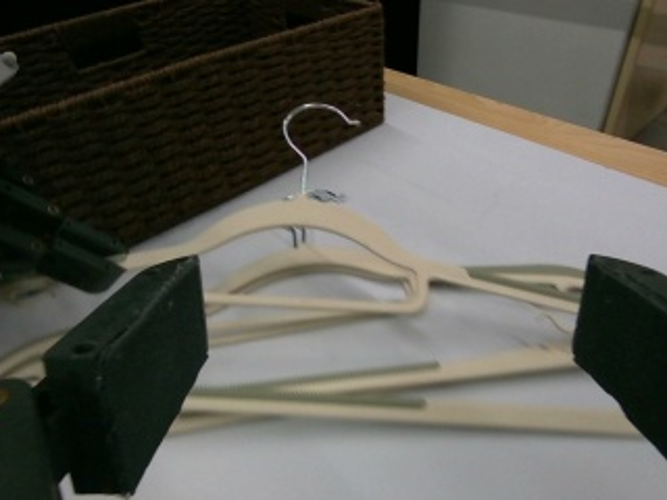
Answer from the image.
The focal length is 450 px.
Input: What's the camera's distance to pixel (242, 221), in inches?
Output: Roughly 12.6 inches.
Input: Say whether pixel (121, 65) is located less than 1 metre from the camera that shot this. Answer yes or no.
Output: yes
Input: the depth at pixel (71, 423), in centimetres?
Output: 6.5 centimetres from the camera.
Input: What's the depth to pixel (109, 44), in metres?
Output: 0.521 metres.
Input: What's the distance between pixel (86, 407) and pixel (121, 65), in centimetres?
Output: That's roughly 57.3 centimetres.
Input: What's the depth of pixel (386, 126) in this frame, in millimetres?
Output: Estimated at 489 millimetres.
